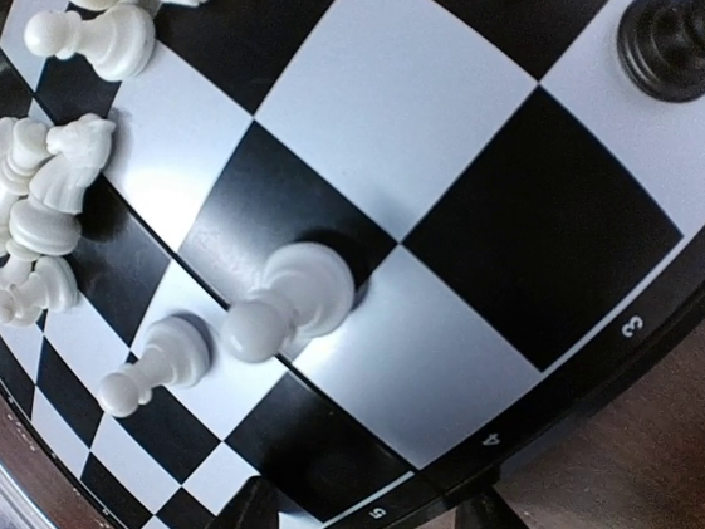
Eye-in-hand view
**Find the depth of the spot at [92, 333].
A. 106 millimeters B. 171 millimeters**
A

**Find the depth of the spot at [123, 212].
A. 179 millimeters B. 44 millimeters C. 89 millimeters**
C

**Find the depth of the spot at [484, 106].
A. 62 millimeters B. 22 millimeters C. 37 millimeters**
A

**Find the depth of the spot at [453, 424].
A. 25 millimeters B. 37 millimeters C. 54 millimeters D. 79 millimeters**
D

